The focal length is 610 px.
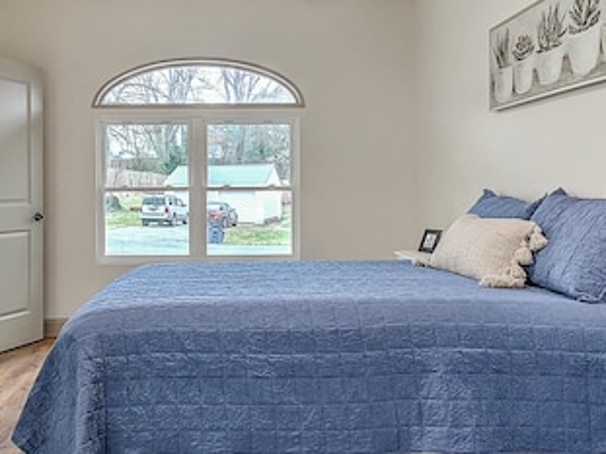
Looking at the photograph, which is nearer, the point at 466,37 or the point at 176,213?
the point at 466,37

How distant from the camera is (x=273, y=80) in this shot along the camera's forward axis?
464 centimetres

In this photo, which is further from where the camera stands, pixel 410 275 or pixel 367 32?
pixel 367 32

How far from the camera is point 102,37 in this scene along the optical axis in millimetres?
4392

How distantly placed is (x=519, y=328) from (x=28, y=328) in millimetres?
3462

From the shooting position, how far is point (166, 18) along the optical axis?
4.44 metres

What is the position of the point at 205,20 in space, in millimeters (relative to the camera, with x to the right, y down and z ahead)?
(-741, -1558, 4472)

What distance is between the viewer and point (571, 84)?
2.66 metres

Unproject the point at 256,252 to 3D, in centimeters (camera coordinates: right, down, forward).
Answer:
(-38, 19, 475)

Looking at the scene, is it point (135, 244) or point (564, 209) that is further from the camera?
point (135, 244)

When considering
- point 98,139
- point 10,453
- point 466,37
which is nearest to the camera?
point 10,453

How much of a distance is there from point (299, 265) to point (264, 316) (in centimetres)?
110

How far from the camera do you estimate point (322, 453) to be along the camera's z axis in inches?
74.1

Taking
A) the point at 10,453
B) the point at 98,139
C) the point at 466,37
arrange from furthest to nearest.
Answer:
1. the point at 98,139
2. the point at 466,37
3. the point at 10,453

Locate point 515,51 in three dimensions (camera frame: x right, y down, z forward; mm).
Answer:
(1015, -863, 3117)

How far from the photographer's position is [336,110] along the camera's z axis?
467 centimetres

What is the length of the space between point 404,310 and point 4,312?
10.2 feet

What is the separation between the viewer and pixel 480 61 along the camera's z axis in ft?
11.8

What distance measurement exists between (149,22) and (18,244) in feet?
6.23

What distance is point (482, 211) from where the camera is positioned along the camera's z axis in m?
3.17

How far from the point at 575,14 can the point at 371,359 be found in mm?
1695

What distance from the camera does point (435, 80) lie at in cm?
428

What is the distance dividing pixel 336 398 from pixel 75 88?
347 centimetres
